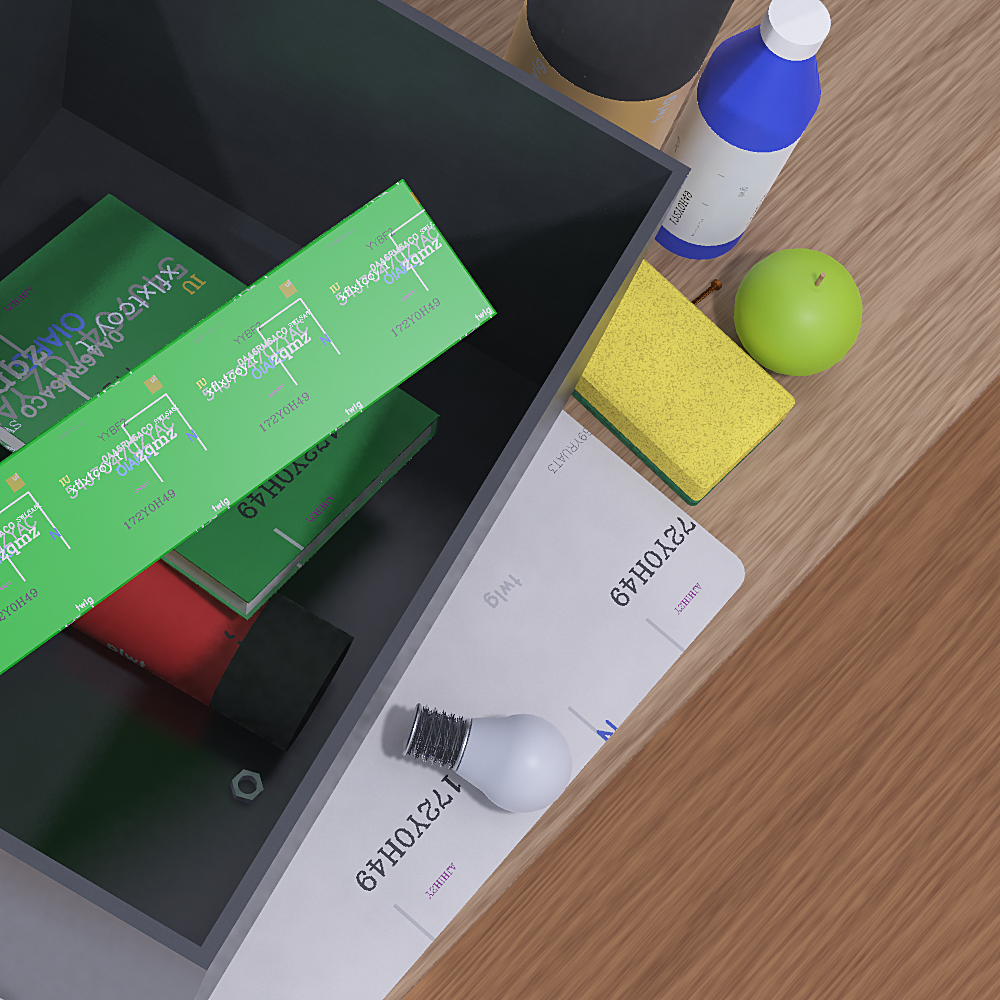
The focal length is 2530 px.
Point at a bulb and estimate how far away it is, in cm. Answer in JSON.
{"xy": [496, 755], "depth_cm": 114.0}
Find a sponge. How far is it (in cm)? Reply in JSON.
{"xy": [678, 389], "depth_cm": 125.5}
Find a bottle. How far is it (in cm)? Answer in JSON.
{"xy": [743, 126], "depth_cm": 120.5}
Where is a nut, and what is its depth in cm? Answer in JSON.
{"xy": [253, 779], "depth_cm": 114.5}
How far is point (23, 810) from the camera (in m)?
1.12
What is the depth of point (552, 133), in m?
1.09
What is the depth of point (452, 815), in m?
1.17
